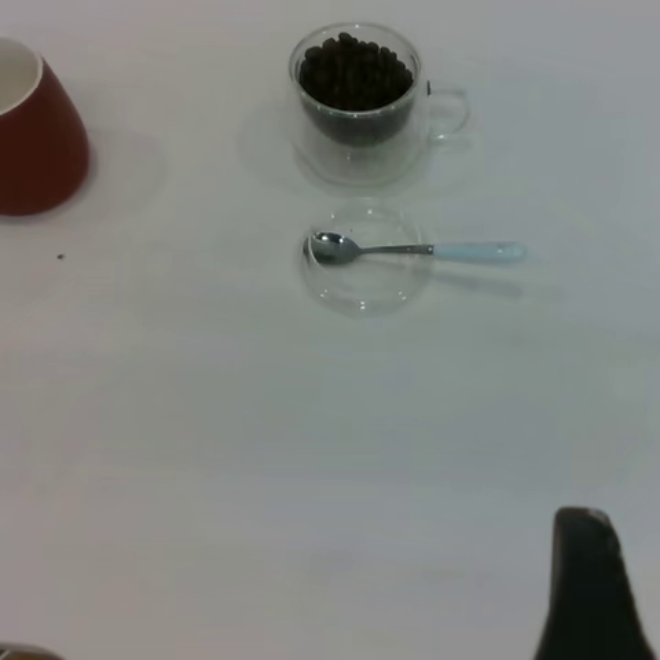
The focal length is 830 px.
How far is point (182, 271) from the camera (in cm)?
54.6
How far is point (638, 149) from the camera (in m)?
0.618
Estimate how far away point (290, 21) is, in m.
0.667
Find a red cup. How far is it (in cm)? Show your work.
Pixel: (36, 132)
Endpoints: (45, 61), (45, 211)
Apparent size = 211 - 61 = 150 px
Actual size ~ 9.9 cm
Distance = focal length * actual size / apparent size = 830 * 9.9 / 150 = 54.8 cm
